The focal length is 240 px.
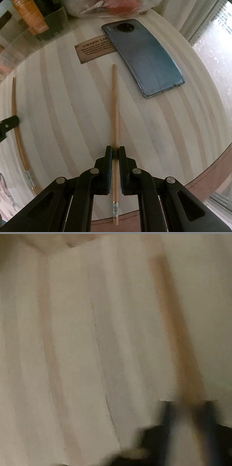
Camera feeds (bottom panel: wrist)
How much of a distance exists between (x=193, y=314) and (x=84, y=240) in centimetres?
9.9

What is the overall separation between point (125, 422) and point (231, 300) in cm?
9.5

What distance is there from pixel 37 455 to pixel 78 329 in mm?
90

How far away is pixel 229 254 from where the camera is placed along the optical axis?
12.7 centimetres

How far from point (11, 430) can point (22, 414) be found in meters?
0.019

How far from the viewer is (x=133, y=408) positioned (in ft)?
0.428

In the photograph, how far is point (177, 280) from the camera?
135mm

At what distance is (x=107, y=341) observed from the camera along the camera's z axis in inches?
5.56

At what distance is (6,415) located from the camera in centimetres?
15.9

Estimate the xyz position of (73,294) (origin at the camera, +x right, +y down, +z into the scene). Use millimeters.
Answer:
(-30, -37, 154)

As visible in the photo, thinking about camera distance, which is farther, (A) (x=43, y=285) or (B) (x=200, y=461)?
(A) (x=43, y=285)

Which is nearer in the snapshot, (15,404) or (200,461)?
(200,461)

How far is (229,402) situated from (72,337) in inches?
4.05

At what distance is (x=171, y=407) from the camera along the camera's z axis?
0.105m

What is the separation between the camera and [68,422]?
0.142 meters

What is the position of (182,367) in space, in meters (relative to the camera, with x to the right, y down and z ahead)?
(0.037, 0.010, 0.126)

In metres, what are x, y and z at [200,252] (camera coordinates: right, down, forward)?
(0.051, -0.064, 0.134)

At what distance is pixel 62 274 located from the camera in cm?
16.0

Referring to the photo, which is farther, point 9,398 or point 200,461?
point 9,398

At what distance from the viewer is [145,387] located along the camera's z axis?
0.426 feet

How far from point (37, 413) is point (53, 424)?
1.5cm
